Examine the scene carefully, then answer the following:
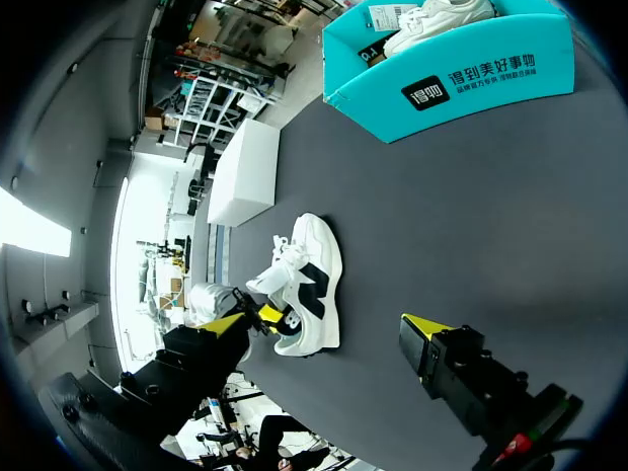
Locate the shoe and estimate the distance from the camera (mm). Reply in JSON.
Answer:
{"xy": [308, 289], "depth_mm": 375}

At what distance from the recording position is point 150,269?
1.427 metres

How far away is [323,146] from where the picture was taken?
0.506 meters

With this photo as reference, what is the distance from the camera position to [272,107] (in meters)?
2.988

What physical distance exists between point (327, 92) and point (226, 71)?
129.09 inches

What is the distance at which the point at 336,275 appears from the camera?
39.8 centimetres

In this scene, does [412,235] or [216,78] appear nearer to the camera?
[412,235]

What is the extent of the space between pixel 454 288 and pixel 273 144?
685 mm

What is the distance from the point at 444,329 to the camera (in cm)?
7.4

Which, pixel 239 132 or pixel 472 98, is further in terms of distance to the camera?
pixel 239 132

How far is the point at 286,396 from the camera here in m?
0.515

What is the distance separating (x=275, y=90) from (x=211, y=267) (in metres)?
2.851

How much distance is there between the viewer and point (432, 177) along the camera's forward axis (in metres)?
0.283

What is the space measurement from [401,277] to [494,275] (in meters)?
0.147

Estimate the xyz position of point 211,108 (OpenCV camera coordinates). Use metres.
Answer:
(-2.122, -2.577, 3.412)

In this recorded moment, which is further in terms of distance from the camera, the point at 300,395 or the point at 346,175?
the point at 300,395

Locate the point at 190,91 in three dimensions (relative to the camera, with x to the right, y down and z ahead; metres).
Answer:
(-1.997, -2.297, 2.397)

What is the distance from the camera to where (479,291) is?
0.686ft
